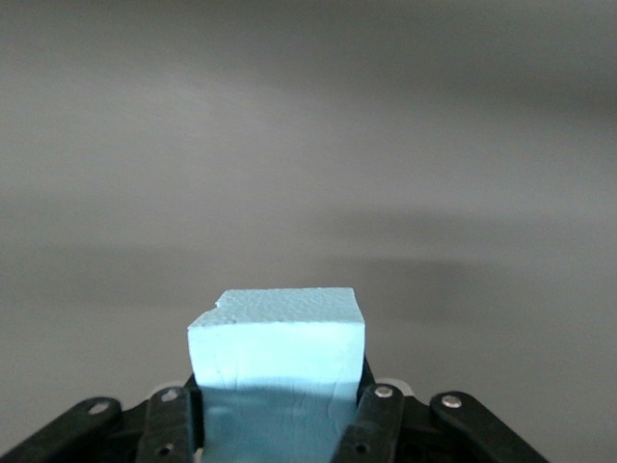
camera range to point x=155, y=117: 0.381 meters
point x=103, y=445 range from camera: 0.103 meters
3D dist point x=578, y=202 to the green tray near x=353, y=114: not in the image
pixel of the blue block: x=278, y=338
